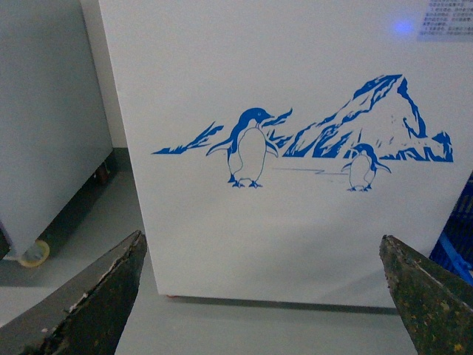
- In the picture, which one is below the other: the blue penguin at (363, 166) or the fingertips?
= the fingertips
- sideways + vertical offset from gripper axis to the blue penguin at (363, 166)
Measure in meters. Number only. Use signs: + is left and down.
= [-0.167, 0.115]
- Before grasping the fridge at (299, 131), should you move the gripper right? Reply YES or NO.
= YES
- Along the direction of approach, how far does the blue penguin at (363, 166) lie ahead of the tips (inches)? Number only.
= 11.1
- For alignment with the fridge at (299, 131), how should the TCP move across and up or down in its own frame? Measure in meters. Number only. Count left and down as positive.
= [-0.074, 0.065]
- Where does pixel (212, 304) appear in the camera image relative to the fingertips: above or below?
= below
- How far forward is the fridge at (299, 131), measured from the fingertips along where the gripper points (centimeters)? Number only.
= 28.7
